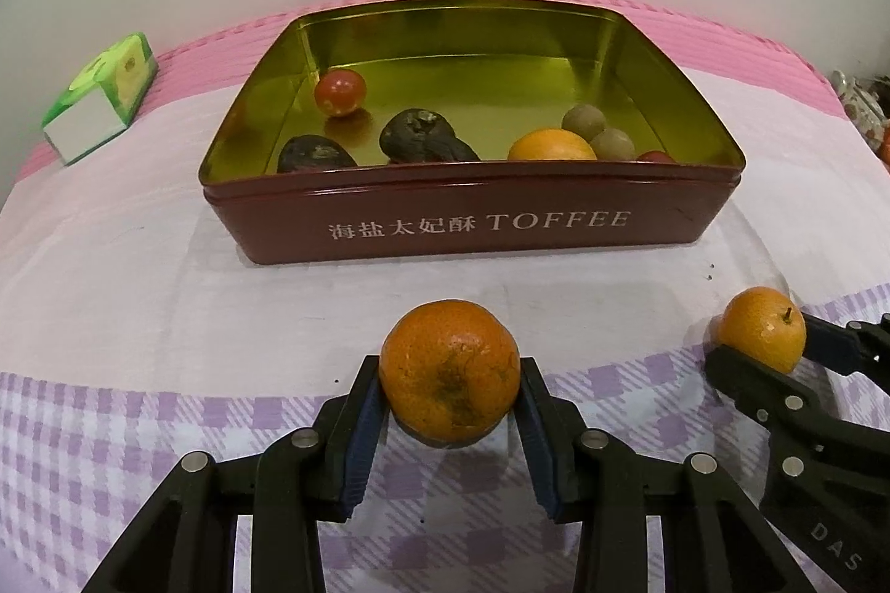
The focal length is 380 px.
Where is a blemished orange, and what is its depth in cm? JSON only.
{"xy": [451, 363], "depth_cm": 9.7}
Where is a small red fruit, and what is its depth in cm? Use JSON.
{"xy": [341, 91], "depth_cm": 19.7}
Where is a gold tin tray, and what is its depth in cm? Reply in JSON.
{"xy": [502, 66], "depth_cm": 24.7}
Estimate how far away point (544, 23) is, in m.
0.23
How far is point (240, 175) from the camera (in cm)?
15.9
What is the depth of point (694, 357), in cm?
13.4
